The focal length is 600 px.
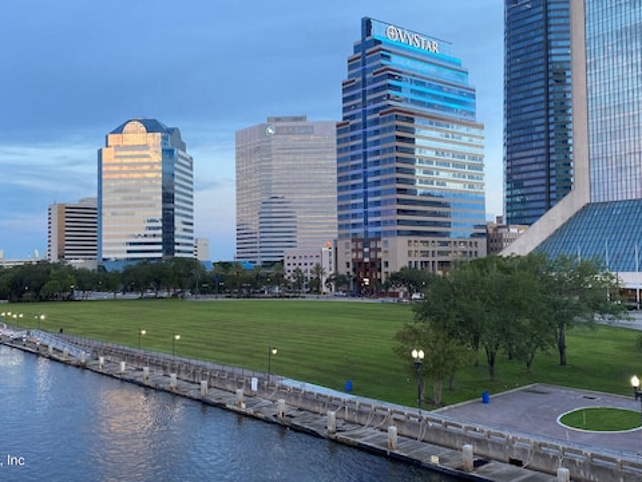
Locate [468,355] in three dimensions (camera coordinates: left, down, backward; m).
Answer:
(-11.45, 8.87, -46.40)

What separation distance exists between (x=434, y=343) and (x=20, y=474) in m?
28.6

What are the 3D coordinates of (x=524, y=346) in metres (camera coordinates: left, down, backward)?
(-17.44, 8.99, -51.15)

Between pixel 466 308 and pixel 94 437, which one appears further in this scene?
pixel 466 308

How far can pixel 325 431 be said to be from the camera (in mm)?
40432

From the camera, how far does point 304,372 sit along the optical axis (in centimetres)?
5767

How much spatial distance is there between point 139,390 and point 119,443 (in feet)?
54.9

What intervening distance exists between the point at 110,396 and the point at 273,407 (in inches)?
662

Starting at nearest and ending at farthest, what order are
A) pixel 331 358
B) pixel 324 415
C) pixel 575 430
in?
pixel 575 430 → pixel 324 415 → pixel 331 358

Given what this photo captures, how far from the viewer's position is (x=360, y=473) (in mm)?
34003

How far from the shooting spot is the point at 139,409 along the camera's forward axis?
49.5 m

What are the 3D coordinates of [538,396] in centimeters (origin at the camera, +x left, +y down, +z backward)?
(-1704, 1223, -4690)

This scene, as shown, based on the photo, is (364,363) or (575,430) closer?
(575,430)

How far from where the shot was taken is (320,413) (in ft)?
146

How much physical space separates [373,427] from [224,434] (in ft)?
34.5

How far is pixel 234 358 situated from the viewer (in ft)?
220

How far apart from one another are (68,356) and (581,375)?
57590 mm

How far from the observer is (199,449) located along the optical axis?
39.0 meters

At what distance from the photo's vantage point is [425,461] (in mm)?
34273

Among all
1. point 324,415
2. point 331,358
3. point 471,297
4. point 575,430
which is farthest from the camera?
point 331,358

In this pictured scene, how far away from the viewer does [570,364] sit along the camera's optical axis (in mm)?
60650

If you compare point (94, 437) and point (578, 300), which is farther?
point (578, 300)

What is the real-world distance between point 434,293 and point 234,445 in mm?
22349
